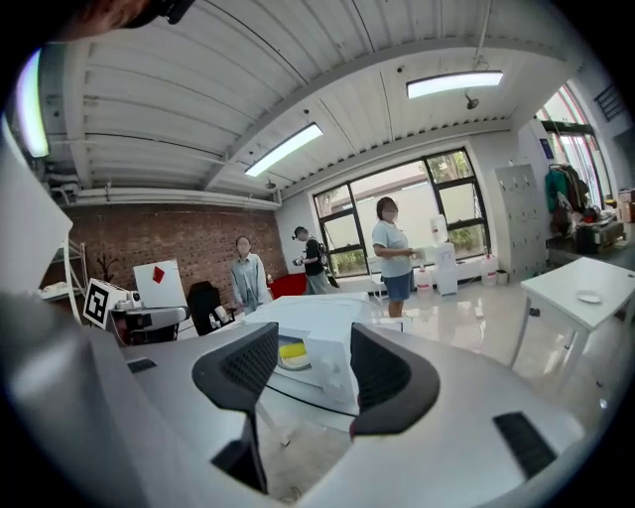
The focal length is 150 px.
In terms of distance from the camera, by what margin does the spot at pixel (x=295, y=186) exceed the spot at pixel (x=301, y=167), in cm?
70 cm
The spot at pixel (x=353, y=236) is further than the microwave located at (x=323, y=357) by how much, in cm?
315 cm
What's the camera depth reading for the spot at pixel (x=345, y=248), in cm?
360 cm
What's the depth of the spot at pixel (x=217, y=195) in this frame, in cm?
229 cm
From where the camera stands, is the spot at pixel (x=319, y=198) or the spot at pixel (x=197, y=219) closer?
the spot at pixel (x=197, y=219)
